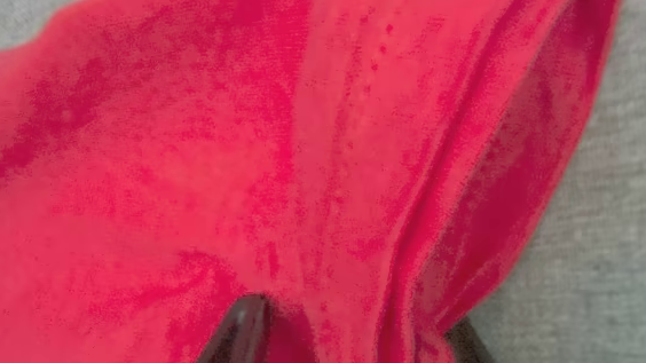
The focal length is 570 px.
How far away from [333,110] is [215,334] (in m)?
0.042

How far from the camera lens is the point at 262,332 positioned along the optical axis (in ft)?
0.307

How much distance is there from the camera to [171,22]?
10.9cm

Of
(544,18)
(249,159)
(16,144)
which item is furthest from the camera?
(16,144)

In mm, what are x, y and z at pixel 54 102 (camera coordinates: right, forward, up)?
(-58, 124, 17)

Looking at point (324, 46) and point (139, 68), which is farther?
point (139, 68)

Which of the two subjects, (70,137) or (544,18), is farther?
(70,137)

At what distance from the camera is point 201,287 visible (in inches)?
4.46

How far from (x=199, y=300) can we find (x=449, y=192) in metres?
0.057

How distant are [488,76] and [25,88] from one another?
95 mm

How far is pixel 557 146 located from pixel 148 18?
7.5 centimetres

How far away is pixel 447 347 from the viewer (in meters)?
0.085

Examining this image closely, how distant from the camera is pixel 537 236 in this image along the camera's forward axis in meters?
0.087

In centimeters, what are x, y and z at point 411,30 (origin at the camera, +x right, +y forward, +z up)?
(1.3, 8.6, 2.2)

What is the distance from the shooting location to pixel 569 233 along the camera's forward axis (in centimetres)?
8.4

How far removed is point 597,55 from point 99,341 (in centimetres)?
11.3

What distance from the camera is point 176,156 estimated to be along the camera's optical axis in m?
0.116

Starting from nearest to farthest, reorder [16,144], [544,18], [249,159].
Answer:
[544,18], [249,159], [16,144]

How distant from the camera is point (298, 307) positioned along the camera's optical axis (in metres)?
0.101

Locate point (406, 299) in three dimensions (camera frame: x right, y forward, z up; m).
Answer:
(0.013, 0.086, -0.018)

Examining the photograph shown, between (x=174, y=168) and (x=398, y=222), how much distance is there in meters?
0.052

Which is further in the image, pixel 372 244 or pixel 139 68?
pixel 139 68

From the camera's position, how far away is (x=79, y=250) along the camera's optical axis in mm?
128
